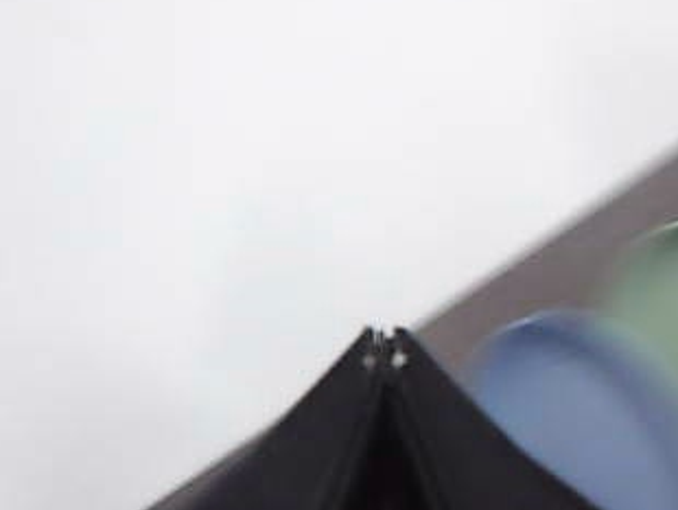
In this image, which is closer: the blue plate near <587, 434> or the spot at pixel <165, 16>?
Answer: the blue plate near <587, 434>
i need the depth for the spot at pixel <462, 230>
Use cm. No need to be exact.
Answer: 92 cm
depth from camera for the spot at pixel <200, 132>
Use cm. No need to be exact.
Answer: 78 cm
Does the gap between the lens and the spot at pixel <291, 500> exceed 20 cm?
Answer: no
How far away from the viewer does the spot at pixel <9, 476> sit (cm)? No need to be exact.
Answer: 77 cm
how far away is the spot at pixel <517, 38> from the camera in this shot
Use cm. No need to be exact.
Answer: 90 cm
